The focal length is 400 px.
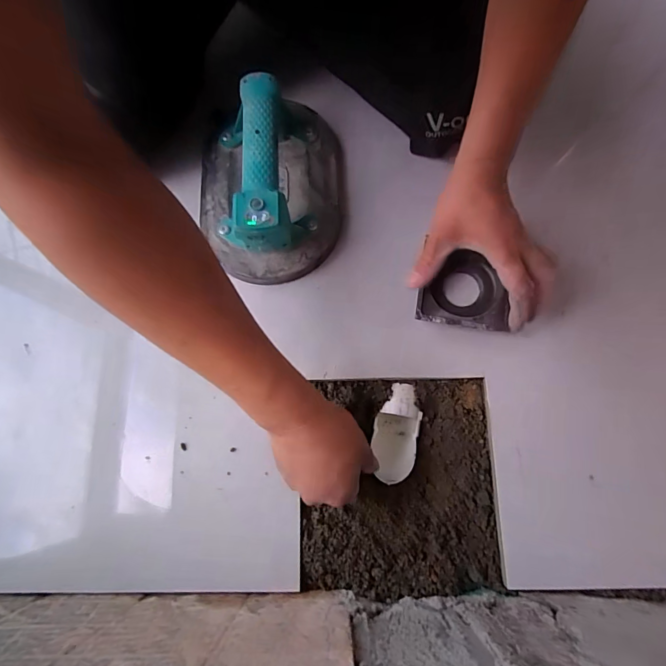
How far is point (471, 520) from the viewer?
39.6 cm

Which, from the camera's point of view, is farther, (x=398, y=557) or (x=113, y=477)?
(x=113, y=477)

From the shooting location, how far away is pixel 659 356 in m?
0.495

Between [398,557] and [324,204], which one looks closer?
[398,557]

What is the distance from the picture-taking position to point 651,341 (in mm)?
499

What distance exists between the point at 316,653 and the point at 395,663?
2.13 inches

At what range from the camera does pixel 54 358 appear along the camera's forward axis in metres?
1.186

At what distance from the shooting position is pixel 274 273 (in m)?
0.449

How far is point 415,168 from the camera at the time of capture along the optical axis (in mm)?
499

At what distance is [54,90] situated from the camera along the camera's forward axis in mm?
210

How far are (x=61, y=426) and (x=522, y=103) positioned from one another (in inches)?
50.18

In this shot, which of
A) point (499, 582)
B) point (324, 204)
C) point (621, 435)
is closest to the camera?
point (499, 582)

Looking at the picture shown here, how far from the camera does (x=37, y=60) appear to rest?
0.202 m

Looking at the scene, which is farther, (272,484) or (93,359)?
(93,359)

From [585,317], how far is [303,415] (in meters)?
0.480

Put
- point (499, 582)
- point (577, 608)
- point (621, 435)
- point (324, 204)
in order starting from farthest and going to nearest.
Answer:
1. point (621, 435)
2. point (324, 204)
3. point (499, 582)
4. point (577, 608)

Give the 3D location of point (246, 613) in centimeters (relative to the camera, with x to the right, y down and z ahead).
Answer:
(-7.4, 23.9, 32.9)

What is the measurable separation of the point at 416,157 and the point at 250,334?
0.339m

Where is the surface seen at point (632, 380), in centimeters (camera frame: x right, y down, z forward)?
(38.7, 6.2, 51.6)

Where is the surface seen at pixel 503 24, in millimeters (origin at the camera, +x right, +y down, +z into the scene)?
(143, -258, 347)

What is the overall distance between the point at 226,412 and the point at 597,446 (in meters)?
0.490

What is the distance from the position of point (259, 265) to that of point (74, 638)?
361 millimetres

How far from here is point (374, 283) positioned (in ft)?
1.529
